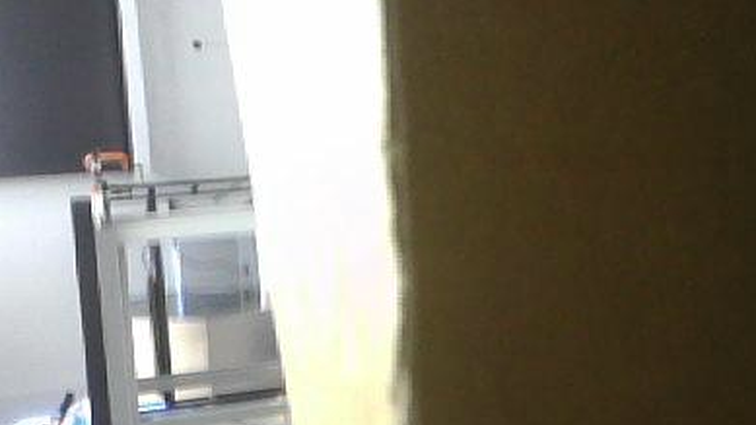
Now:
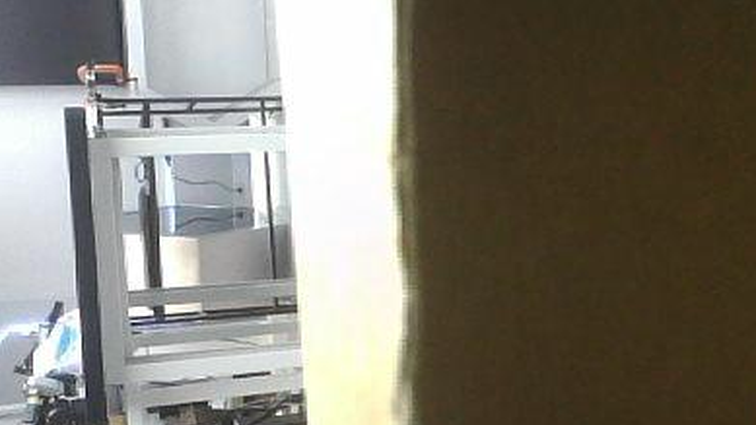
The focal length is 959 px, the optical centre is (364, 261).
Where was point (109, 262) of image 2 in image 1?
[118, 350]
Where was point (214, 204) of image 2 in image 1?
[221, 289]
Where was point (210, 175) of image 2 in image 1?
[216, 258]
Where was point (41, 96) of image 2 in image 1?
[49, 186]
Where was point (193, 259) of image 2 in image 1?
[202, 343]
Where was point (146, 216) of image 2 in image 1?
[154, 303]
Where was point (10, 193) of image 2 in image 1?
[20, 286]
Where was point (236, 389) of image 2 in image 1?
out of view
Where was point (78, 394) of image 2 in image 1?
out of view
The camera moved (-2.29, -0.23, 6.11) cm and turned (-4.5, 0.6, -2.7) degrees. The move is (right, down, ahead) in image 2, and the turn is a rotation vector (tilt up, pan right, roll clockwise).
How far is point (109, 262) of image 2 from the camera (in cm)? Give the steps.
Same point in image 1: (118, 350)
Lens distortion: small
Without the rotation = (118, 350) rotated by (4.5, -0.6, 2.7) degrees = (106, 263)
Parallax in x = 106 - 109 = -3 px, too small to triangulate
Depth by eye ≈ 242.6 cm
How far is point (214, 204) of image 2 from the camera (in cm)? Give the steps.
Same point in image 1: (221, 289)
Lens distortion: small
Without the rotation = (221, 289) rotated by (4.5, -0.6, 2.7) degrees = (211, 207)
Parallax in x = 211 - 214 = -3 px, too small to triangulate
Depth by eye ≈ 554.8 cm
